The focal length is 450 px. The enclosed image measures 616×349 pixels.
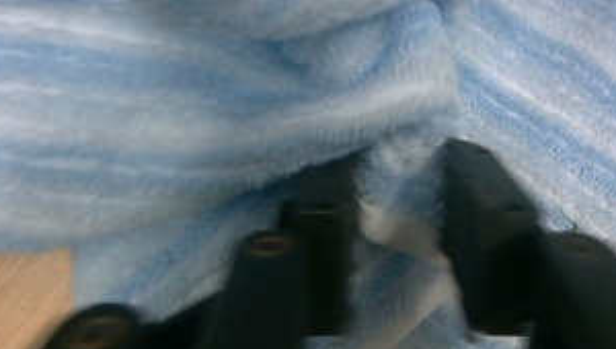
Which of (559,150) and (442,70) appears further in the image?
(559,150)

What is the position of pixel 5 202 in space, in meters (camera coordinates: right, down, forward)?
(-0.066, 0.006, 0.105)

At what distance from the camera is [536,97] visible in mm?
114

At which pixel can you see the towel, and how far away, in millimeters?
(177,101), 104 millimeters

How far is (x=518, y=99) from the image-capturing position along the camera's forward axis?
115 mm

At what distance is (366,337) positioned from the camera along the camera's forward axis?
103 mm

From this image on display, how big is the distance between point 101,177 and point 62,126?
0.047ft

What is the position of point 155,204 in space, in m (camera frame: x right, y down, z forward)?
(-0.033, 0.006, 0.102)

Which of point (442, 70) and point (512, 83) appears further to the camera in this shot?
point (512, 83)

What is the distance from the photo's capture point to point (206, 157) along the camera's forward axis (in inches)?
3.92

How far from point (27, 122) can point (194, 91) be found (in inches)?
1.45

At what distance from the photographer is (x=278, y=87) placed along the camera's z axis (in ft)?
0.329

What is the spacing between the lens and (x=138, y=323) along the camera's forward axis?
6.5 cm

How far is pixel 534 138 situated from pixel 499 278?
5.6cm

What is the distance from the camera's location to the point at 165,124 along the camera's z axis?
0.336 feet

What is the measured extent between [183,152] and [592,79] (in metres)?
0.107

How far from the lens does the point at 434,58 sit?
0.089m
